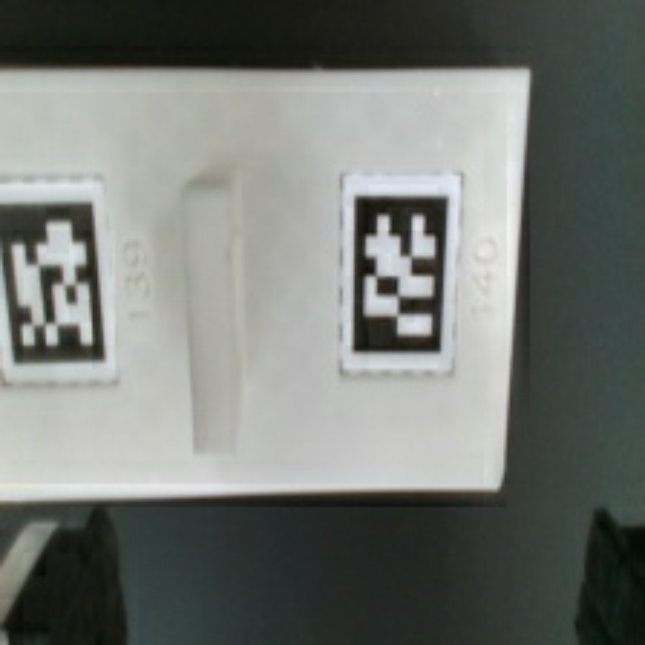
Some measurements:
**Question:** Which one is deeper in the image, the point at (321, 519) or the raised ridge seen at (208, 312)? If something is missing from the image, reply "missing".
**Answer:** The point at (321, 519).

**Question:** Quick check: how far is the point at (404, 424) from the point at (33, 398)?
**Answer:** 8.1 centimetres.

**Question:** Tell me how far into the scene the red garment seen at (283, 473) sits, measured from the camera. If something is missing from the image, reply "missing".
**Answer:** missing

